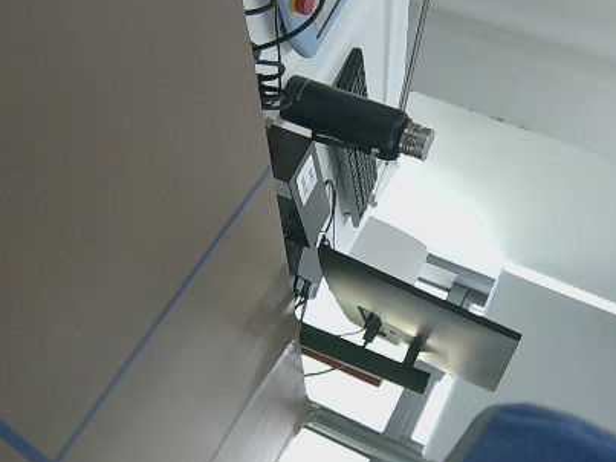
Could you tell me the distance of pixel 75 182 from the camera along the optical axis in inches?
19.88

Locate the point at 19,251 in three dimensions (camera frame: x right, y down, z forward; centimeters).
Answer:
(-18.9, 1.4, 48.4)

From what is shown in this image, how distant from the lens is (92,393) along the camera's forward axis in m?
0.665

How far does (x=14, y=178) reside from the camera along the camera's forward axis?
453 mm

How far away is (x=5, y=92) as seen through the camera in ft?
1.381

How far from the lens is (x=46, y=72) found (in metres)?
0.440

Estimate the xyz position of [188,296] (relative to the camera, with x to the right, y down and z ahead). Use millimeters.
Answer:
(-122, 67, 743)

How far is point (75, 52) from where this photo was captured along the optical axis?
454 mm

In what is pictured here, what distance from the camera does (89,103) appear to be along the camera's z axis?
1.592ft

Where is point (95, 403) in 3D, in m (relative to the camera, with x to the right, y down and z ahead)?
(-0.197, 0.161, 0.674)

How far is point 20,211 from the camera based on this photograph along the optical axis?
46.8 cm

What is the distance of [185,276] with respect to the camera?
0.724m
